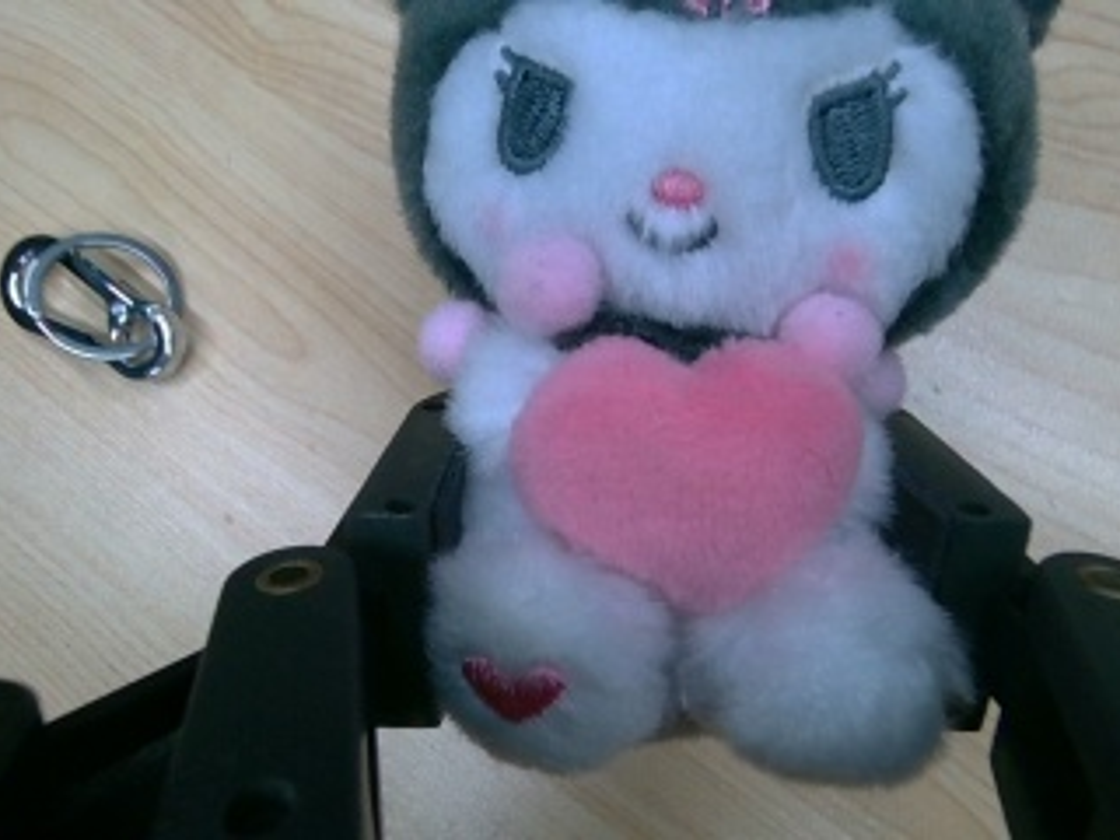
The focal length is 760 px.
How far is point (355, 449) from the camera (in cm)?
17.1
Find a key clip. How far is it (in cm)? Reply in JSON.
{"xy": [141, 348], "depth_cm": 16.9}
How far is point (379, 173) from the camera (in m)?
0.179
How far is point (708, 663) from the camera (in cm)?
7.2
